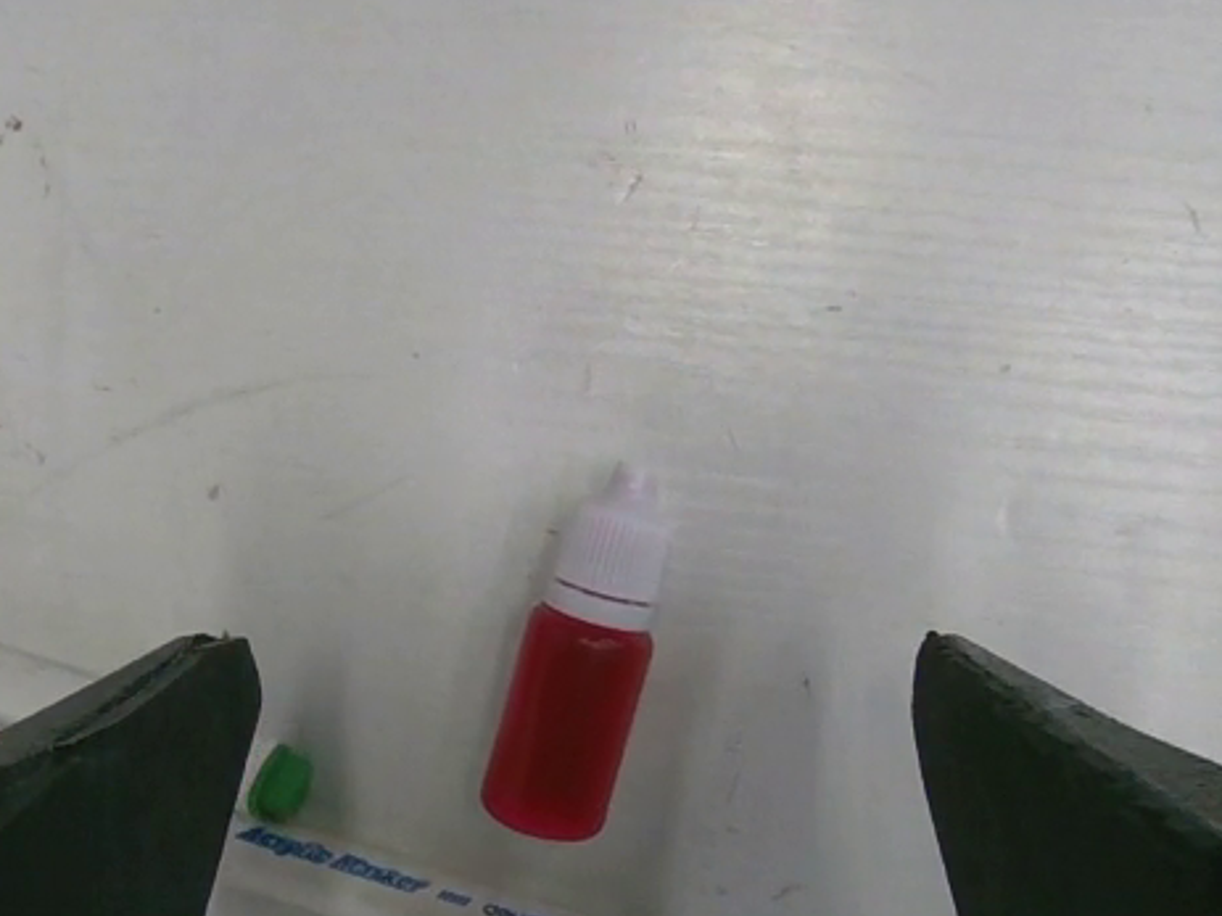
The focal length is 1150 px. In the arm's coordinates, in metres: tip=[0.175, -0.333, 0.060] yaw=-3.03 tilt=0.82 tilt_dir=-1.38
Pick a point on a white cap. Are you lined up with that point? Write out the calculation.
White cap: at (616, 537)
Spot straight below the gripper: (592, 635)
Error right in the picture ~ 0.004 m
Error up in the picture ~ 0.015 m
Picture right, in the arm's axes = (cos(yaw), sin(yaw)) = (cos(-3.03), sin(-3.03)) = (-0.994, -0.111)
Picture up, in the arm's axes = (-sin(yaw), cos(yaw)) = (0.111, -0.994)
Move = error right * picture right + error up * picture up = 0.004 * (-0.994, -0.111) + 0.015 * (0.111, -0.994) = (-0.002, -0.015) m
Target = tip + move = (0.175, -0.333) + (-0.002, -0.015) = (0.173, -0.348) m
Length of the move = sqrt((-0.002)**2 + (-0.015)**2) = 0.015 m
Lined up (within 0.02 m)? 0.015 < 0.02, so yes
